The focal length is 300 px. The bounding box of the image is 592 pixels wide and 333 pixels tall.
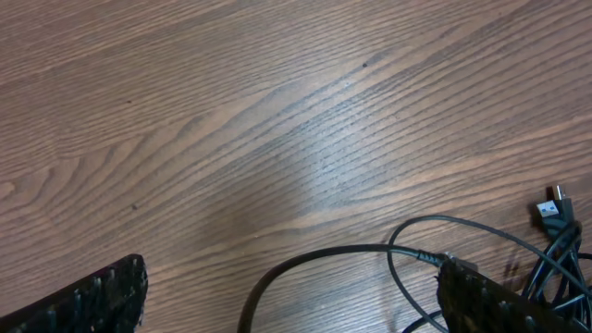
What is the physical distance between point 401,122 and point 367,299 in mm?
164

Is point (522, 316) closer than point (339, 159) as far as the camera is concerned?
Yes

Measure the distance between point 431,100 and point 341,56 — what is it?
3.64 inches

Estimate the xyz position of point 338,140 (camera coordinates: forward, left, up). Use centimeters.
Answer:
(27.7, -3.8, 2.5)

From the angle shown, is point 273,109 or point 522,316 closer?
point 522,316

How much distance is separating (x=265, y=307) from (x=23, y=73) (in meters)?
0.32

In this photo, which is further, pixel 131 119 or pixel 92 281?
pixel 131 119

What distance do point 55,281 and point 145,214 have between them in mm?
105

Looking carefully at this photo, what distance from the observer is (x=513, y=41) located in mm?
279

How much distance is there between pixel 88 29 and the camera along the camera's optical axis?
11.15 inches

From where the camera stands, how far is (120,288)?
0.08 meters

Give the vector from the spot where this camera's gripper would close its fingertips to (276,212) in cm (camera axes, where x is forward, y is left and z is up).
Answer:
(18.0, 1.8, -0.8)

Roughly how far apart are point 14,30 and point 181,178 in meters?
0.21

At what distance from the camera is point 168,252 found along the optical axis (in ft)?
0.90

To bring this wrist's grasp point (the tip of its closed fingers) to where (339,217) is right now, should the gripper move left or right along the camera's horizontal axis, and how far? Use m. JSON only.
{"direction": "right", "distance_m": 0.040}

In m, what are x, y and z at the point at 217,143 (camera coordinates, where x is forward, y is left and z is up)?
(0.278, 0.073, 0.021)

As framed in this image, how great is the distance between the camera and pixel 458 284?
0.09 m

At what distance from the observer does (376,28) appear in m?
0.28

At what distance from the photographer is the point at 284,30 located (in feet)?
0.92

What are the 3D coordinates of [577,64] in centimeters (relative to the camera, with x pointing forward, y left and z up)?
(27.8, -26.1, 9.6)

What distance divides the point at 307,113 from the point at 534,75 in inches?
8.45

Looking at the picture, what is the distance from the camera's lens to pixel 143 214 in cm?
27.6

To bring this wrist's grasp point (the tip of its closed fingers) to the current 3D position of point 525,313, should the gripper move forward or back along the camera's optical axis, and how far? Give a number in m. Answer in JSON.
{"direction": "back", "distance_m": 0.032}

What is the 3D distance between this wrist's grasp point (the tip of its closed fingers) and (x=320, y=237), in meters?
0.18

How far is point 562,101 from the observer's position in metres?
0.28
